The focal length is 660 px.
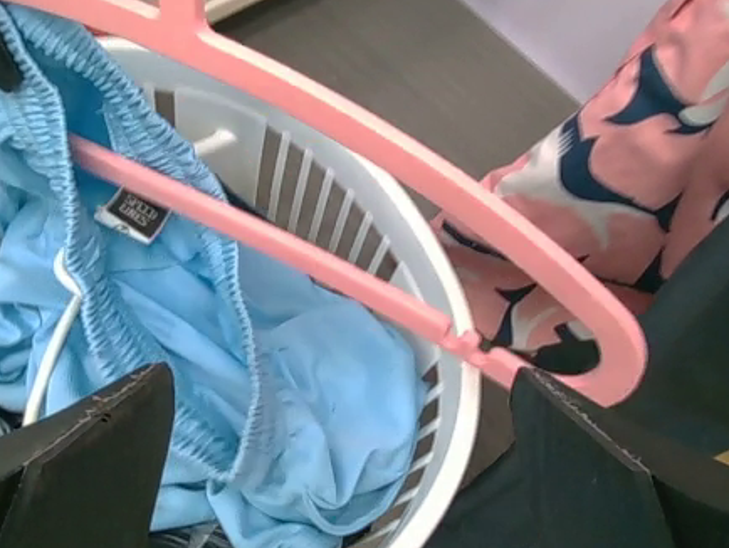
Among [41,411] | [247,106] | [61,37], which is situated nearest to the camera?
[61,37]

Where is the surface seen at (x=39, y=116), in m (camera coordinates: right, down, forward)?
(-0.153, -0.074, 0.307)

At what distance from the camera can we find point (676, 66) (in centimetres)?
33.2

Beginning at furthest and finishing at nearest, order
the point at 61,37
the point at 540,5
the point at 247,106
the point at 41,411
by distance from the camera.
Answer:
the point at 540,5
the point at 247,106
the point at 41,411
the point at 61,37

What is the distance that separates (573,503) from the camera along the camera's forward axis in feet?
0.352

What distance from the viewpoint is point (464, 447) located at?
1.136ft

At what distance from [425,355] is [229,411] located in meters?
0.129

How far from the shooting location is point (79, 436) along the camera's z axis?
3.78 inches

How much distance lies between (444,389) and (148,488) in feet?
0.916

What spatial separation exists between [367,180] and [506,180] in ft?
0.298

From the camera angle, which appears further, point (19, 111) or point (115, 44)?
point (115, 44)

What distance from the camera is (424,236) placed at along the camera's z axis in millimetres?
416

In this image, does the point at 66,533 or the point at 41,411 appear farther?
the point at 41,411

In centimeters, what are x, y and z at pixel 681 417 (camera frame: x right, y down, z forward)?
(18.5, 8.4, 38.2)

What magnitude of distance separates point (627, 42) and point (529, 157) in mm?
368

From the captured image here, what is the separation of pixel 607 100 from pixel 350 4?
49.1cm

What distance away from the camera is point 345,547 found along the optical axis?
37.6cm

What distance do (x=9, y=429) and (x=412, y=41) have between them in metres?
0.590

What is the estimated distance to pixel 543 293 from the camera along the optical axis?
0.558 m

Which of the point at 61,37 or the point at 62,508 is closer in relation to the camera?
the point at 62,508

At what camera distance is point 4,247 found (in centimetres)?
42.2

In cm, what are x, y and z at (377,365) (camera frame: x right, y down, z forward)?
(0.8, 5.6, 40.2)

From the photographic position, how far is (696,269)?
284mm
